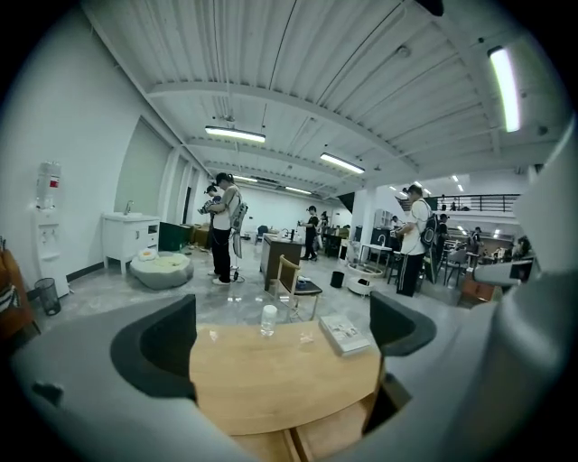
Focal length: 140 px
Under 500cm from the camera, the point at (246, 137)?
Answer:
Yep
The point at (353, 248) vs the point at (271, 221): is the first one nearer the camera?
Answer:
Yep
How far does the camera sit from the point at (225, 246)? (in cm) Roughly is fine.
Answer:
179cm
please estimate depth for the point at (197, 201)
(in cm) Roughly is fine.
Answer:
435cm
Which one is farther, camera-wise: the point at (186, 221) or the point at (414, 208)?
Answer:
The point at (186, 221)
The point at (353, 248) and the point at (271, 221): distance? (in cm) Roughly is fine.
Answer:
280cm
